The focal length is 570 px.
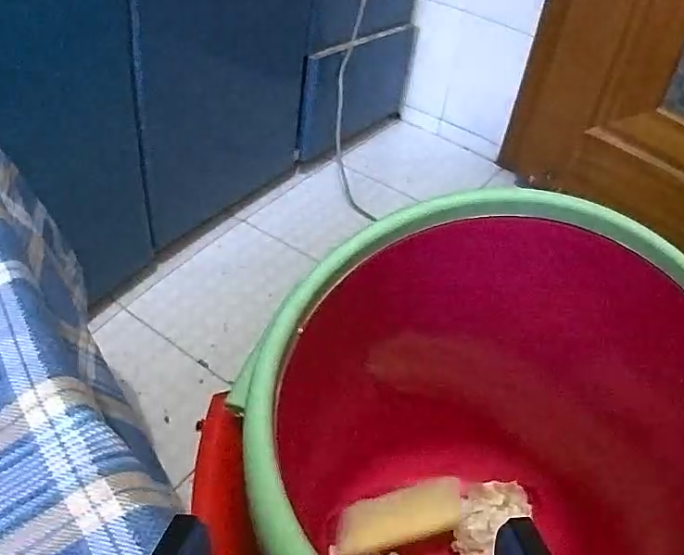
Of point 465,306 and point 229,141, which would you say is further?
point 229,141

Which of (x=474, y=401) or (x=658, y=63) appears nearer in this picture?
(x=474, y=401)

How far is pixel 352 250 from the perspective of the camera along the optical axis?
10.19 inches

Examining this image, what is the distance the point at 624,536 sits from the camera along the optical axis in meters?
0.32

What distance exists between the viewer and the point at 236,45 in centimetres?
86.1

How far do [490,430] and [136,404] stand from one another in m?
0.57

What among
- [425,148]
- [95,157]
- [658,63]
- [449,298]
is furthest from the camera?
[425,148]

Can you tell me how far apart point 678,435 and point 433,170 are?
1.08m

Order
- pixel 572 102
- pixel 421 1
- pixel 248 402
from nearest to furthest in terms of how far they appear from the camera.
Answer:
pixel 248 402
pixel 572 102
pixel 421 1

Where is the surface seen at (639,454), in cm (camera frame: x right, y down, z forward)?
(18.7, 10.5, 31.1)

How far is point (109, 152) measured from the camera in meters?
0.76

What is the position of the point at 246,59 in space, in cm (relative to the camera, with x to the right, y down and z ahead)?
(-15.8, -36.6, 89.7)

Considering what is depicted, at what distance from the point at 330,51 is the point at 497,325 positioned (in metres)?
0.89

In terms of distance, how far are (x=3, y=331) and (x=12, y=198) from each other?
198 mm

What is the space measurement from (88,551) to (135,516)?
0.052 feet

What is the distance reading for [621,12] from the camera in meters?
0.94

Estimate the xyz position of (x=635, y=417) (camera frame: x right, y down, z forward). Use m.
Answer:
(0.180, 0.080, 0.309)

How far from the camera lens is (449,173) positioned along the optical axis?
4.270 feet

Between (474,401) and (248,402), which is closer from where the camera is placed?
(248,402)

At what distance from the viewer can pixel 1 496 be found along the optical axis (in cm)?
12.9

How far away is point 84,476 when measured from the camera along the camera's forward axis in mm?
136

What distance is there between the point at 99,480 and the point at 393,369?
22.5 cm

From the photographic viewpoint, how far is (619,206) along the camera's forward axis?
3.820 ft
